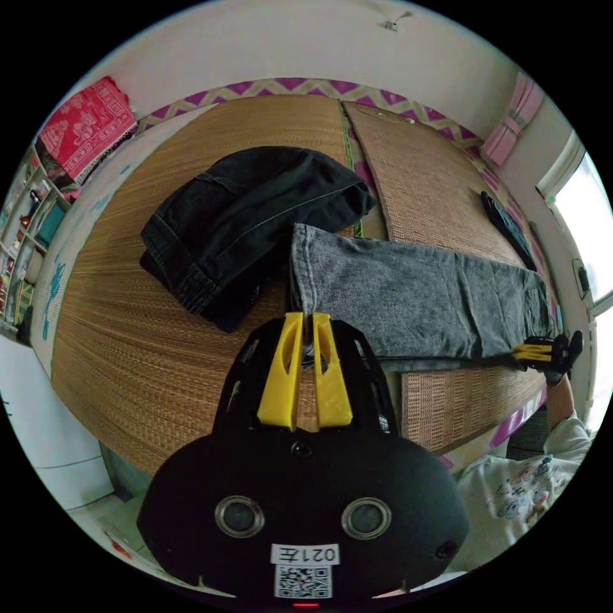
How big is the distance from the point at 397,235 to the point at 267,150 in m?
0.360

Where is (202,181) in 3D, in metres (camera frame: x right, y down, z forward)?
(-0.215, -0.256, 0.265)

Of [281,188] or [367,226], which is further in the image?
[367,226]

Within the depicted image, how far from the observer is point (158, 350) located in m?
0.256

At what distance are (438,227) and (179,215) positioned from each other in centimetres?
61.9

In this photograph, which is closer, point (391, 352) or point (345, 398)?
point (345, 398)

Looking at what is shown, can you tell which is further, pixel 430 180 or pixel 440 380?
pixel 430 180

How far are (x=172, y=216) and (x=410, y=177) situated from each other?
711mm

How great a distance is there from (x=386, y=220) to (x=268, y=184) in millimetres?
286

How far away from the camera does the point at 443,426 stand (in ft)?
0.872

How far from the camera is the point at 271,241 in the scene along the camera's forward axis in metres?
0.246

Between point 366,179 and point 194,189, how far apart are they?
1.516 ft

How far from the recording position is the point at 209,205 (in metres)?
0.245

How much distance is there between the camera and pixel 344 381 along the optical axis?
0.248ft

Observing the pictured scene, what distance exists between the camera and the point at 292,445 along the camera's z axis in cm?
4.8

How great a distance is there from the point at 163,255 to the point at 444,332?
0.516m

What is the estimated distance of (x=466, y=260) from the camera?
362 millimetres

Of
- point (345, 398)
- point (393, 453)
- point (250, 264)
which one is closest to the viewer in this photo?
point (393, 453)

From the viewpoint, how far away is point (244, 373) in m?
0.077

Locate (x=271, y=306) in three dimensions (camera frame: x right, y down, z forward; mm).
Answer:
(-66, -7, 299)

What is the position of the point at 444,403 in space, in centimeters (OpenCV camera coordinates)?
(27.5, 19.0, 28.0)

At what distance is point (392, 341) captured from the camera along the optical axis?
11.40 inches

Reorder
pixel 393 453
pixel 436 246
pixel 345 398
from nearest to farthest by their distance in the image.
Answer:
pixel 393 453 → pixel 345 398 → pixel 436 246
